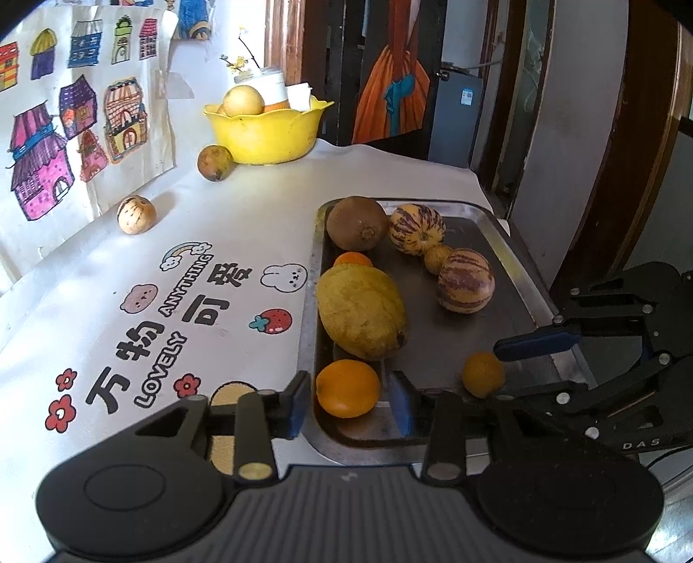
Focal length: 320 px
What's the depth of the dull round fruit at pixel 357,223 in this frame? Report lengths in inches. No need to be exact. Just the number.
11

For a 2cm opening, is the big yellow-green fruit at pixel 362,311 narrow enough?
nope

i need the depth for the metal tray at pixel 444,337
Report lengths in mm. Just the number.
225

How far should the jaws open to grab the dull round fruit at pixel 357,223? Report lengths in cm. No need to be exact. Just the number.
6

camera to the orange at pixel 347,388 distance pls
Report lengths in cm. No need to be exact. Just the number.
16

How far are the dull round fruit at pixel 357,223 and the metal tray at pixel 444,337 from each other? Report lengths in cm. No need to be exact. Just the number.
12

